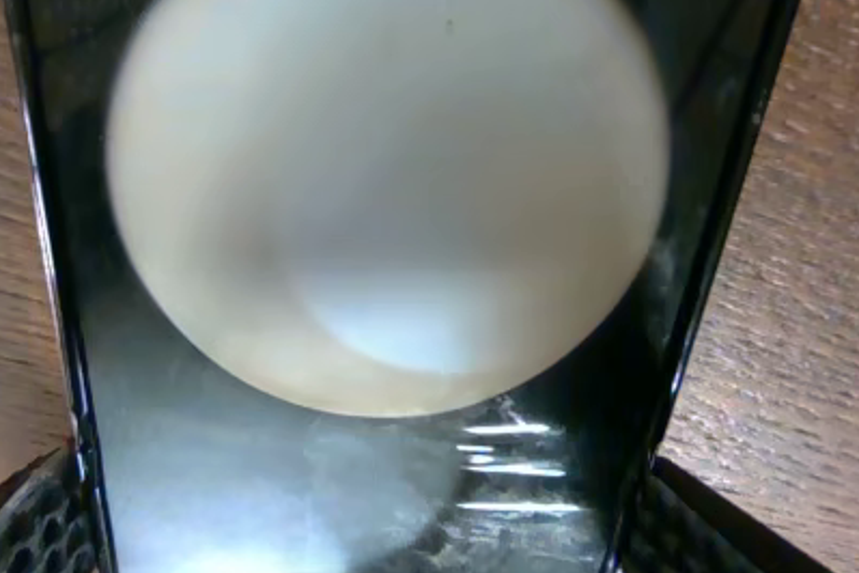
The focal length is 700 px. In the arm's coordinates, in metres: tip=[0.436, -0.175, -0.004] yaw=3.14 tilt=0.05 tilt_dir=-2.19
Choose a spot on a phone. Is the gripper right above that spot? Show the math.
Phone: pixel (255, 490)
Going straight down, the gripper lands at: (366, 492)
Gap right in the image ≈ -0.014 m
Gap up in the image ≈ 0.006 m
Image right, in the arm's axes = (cos(yaw), sin(yaw)) = (cos(3.14), sin(3.14)) = (-1.000, 0.002)
Image up, in the arm's axes = (-sin(yaw), cos(yaw)) = (-0.002, -1.000)
Move = gap right × image right + gap up × image up = -0.014 × (-1.000, 0.002) + 0.006 × (-0.002, -1.000) = (0.014, -0.006) m
Goal = tip + move = (0.436, -0.175) + (0.014, -0.006) = (0.450, -0.181) m
Length of the move = √(0.014² + (-0.006)²) = 0.015 m
Lined up (within 0.02 m)? 0.015 < 0.02, so yes
